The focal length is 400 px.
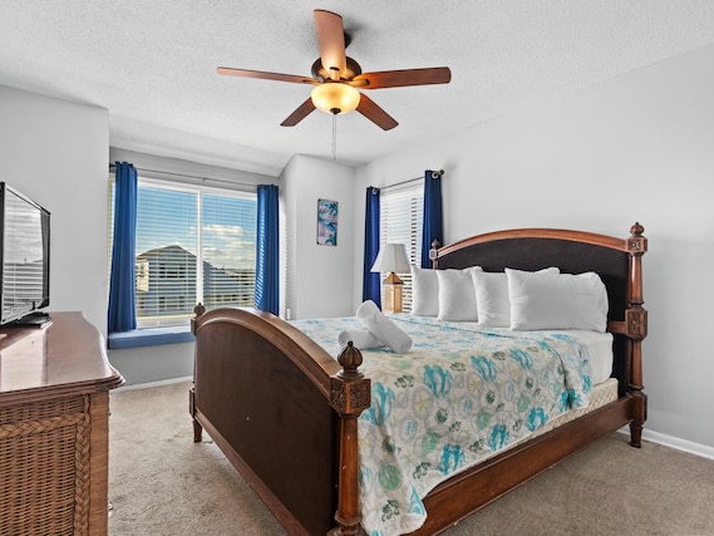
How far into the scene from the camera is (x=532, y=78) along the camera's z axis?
2.90 m

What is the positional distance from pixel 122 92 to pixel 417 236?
3051 millimetres

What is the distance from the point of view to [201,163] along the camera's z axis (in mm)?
4702

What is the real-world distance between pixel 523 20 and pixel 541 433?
2.25 meters

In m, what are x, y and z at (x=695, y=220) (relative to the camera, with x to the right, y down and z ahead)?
(2.15, -0.30, 2.52)

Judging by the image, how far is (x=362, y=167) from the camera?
16.9 feet

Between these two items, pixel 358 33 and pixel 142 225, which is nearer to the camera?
pixel 358 33

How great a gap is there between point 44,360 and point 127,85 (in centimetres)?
272

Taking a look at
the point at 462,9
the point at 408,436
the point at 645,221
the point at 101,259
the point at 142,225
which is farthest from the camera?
the point at 142,225

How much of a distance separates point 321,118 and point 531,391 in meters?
2.88

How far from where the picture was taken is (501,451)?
70.4 inches

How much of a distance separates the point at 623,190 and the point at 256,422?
2871mm

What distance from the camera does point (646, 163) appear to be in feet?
8.95

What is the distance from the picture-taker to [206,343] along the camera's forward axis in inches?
96.8

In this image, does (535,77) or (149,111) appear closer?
(535,77)

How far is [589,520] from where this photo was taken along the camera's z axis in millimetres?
1793

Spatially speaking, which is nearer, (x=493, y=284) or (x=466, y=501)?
(x=466, y=501)

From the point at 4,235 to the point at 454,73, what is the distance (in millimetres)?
2747

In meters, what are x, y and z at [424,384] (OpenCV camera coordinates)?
(0.26, 0.46, 1.55)

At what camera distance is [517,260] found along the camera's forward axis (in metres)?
3.29

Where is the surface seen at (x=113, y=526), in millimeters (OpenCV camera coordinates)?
(-1078, 1145, 1748)

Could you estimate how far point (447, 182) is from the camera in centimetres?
407

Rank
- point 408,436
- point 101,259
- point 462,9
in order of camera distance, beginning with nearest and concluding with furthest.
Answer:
1. point 408,436
2. point 462,9
3. point 101,259
